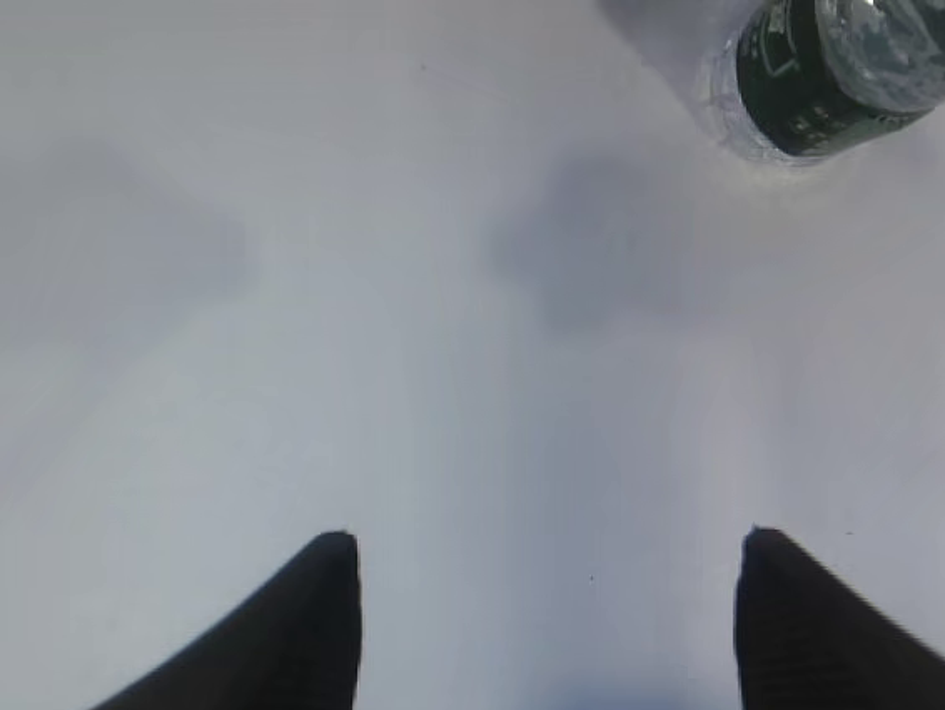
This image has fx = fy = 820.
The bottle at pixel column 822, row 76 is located 19 centimeters from the end effector's fingertips.
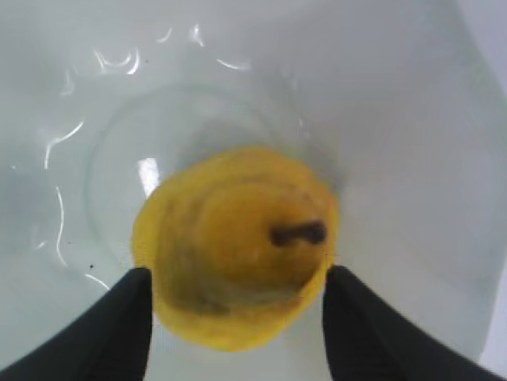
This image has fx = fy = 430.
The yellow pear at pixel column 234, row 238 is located 2 centimeters from the end effector's fingertips.
